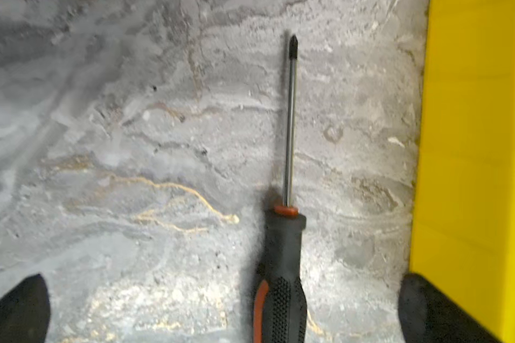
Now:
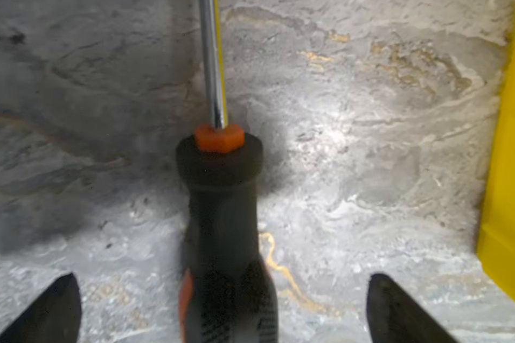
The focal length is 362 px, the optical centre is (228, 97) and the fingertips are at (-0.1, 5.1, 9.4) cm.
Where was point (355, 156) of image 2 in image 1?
[342, 235]
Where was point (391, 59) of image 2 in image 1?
[360, 186]
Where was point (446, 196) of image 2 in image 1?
[388, 268]
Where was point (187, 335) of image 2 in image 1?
[262, 316]
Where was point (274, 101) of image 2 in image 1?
[306, 199]
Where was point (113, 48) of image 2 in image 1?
[241, 162]
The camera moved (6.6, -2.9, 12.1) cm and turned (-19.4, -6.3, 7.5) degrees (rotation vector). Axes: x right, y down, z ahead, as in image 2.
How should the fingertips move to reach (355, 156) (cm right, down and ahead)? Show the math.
In image 1: (342, 235)
Lens distortion: small, but non-square pixels can throw off triangulation
Estimated depth ~ 12.6 cm
Right of the camera ~ 4.4 cm
Down from the camera ~ 1.9 cm
From the fingertips = (right, down, depth) - fingertips = (4.4, 1.9, 12.6) - (-0.1, 5.1, 9.4) = (4.5, -3.2, 3.2) cm
Between the fingers? no
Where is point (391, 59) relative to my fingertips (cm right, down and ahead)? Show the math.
In image 1: (360, 186)
Lens distortion: small, but non-square pixels can throw off triangulation
Estimated depth ~ 11.9 cm
Right of the camera = (x - centre x) * depth / focal length = (391 - 228) * 11.9 / 362 = 5.4 cm
Down from the camera = (y - centre y) * depth / focal length = (59 - 97) * 11.9 / 362 = -1.2 cm
From the fingertips = (right, down, depth) - fingertips = (5.4, -1.2, 11.9) - (-0.1, 5.1, 9.4) = (5.5, -6.3, 2.5) cm
Between the fingers? no
